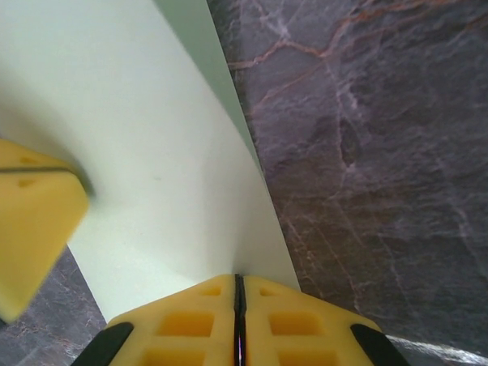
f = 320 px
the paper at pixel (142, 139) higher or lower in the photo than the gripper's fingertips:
higher
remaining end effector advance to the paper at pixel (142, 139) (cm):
1.4
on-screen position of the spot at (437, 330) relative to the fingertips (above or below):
below
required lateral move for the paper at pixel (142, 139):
left
